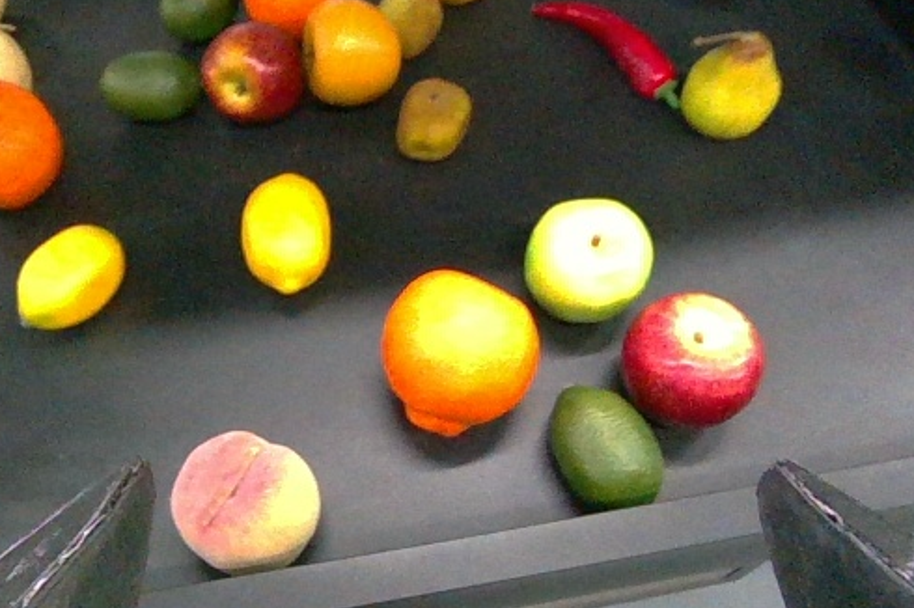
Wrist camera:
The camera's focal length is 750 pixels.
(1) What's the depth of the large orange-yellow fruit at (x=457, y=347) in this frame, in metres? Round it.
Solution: Its depth is about 0.42 metres.
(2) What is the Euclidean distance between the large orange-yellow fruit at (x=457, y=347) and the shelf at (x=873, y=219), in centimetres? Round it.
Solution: It comes to 37 centimetres.
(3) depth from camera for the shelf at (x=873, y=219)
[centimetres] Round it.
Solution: Close to 56 centimetres.
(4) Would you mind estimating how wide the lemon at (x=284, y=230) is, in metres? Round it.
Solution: About 0.06 metres, judging by the image.
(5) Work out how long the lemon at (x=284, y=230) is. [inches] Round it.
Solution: That's around 4 inches.
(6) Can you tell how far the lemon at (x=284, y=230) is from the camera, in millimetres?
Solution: About 508 millimetres.
